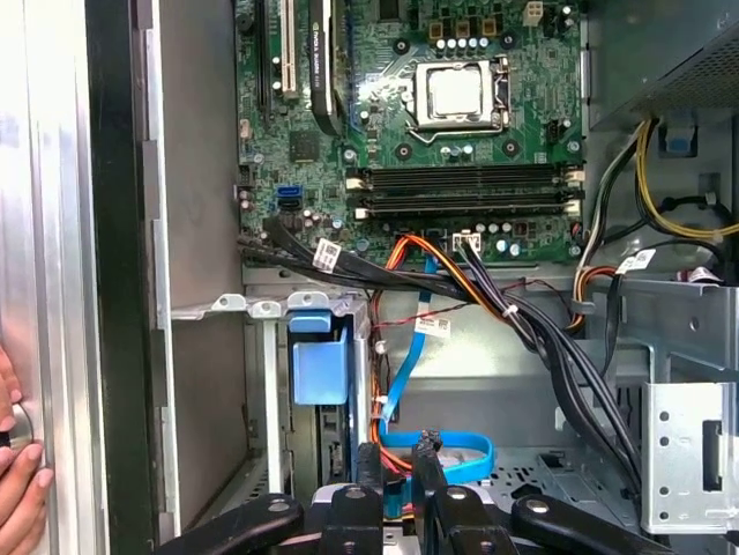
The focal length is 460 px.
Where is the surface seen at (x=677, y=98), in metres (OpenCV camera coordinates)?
(0.182, -0.109, 0.267)

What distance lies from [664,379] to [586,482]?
0.12m

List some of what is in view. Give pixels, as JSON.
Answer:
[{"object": "blue flat cable", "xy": [471, 470]}]

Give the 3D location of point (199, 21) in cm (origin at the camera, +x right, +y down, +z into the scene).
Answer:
(-10.2, -15.8, 27.3)

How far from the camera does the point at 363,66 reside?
32.6 cm

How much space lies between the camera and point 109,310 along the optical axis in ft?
0.59

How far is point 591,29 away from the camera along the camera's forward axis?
32.0 centimetres

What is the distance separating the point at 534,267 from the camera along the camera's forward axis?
331mm

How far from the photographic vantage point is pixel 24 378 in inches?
14.67

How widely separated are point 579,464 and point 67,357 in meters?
0.41

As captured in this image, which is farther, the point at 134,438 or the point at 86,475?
the point at 86,475

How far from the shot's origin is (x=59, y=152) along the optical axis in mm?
361

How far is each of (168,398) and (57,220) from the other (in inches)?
10.36

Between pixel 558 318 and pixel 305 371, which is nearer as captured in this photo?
pixel 305 371

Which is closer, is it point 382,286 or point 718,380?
point 718,380

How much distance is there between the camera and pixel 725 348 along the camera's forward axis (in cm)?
18.3

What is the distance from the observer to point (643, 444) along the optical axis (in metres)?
0.18

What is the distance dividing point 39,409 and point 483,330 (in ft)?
1.20
